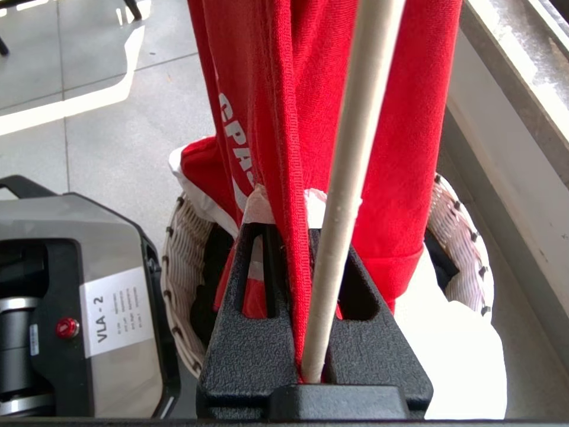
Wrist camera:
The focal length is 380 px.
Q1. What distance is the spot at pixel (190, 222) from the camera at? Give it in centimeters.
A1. 47.6 centimeters or so.

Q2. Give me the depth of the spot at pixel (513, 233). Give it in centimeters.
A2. 70.6 centimeters.

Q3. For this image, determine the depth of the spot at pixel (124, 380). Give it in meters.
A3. I'd say 0.459 meters.

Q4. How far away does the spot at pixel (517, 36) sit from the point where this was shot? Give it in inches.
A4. The depth is 24.3 inches.

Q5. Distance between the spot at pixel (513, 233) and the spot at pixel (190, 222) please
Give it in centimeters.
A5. Around 57.1 centimeters, point to point.

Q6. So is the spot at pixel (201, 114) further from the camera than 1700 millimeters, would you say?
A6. no

